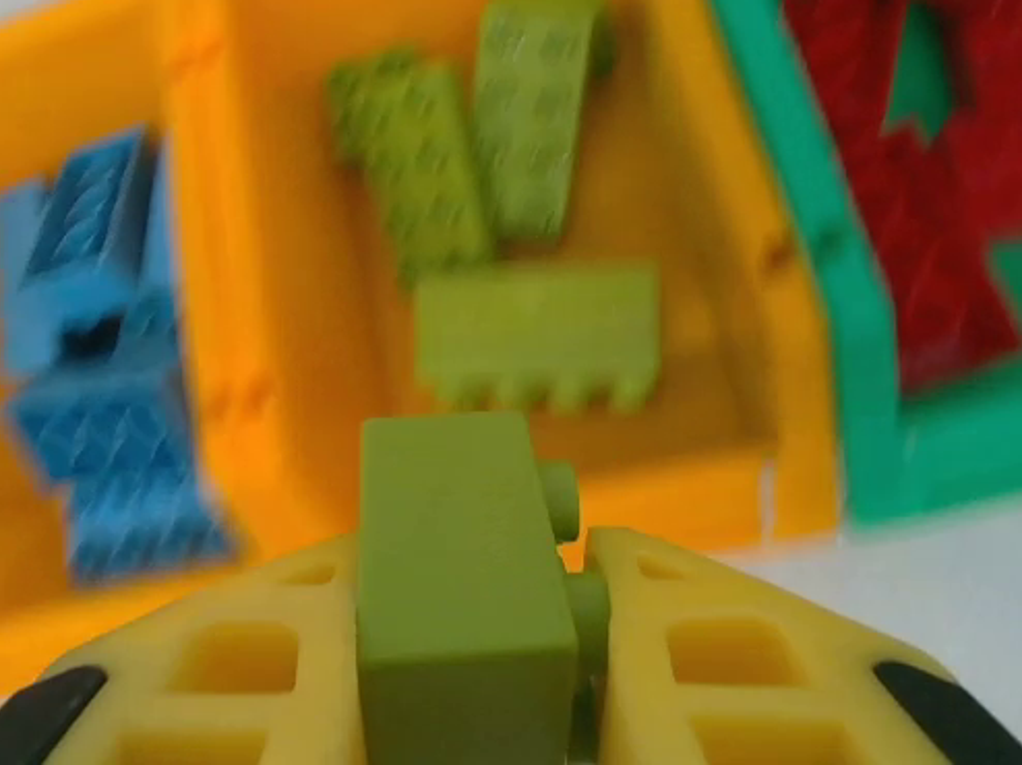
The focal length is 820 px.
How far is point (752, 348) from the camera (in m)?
0.181
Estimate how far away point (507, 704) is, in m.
0.067
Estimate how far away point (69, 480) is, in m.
0.239
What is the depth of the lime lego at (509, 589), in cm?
7.4
